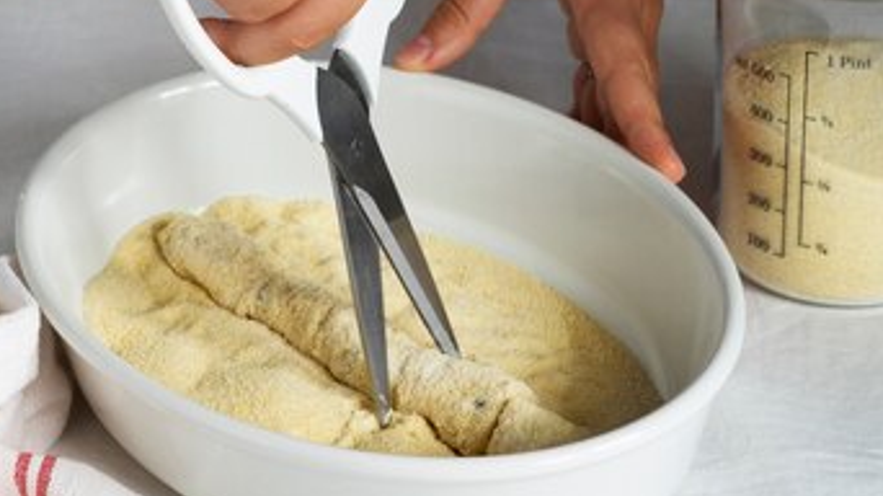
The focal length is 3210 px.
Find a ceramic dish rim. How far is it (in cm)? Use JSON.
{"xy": [383, 461], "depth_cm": 106.5}
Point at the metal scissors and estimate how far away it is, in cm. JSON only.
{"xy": [347, 153], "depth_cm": 119.0}
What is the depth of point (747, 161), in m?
1.248
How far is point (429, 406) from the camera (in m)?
1.154
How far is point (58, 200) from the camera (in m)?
1.236
